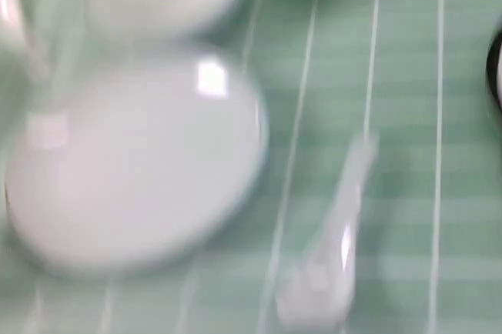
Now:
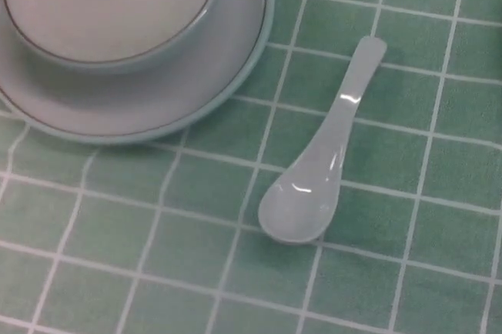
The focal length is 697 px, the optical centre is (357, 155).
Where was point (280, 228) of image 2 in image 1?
[302, 320]
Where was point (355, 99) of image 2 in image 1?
[358, 186]
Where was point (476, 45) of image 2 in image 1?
[466, 121]
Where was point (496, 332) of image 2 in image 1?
out of view
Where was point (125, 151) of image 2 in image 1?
[145, 276]
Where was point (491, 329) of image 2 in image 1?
out of view
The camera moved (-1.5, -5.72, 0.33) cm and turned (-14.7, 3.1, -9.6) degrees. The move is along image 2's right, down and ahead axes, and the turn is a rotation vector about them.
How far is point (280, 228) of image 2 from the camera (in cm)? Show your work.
In image 1: (302, 320)
Lens distortion: small
With the camera's turn undone = (302, 320) rotated by (14.7, -3.1, 9.6) degrees = (254, 125)
Disparity in y = 125 - 228 = -103 px
Pixels from centre = 125 - 155 = -30 px
Depth = (focal length * move down - pixels from centre * move ahead) / disparity = (697 * (-5.72) - (-30) * 0.33) / (-103) = (-3986.84 - (-9.9)) / (-103) = -3976.94 / (-103) = 38.6 cm
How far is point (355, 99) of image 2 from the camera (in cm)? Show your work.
In image 1: (358, 186)
Lens distortion: small
With the camera's turn undone = (358, 186) rotated by (14.7, -3.1, 9.6) degrees = (330, 2)
Disparity in y = 2 - 99 = -97 px
Pixels from centre = 2 - 155 = -153 px
Depth = (focal length * move down - pixels from centre * move ahead) / disparity = (697 * (-5.72) - (-153) * 0.33) / (-97) = (-3986.84 - (-50.49)) / (-97) = -3936.35 / (-97) = 40.6 cm
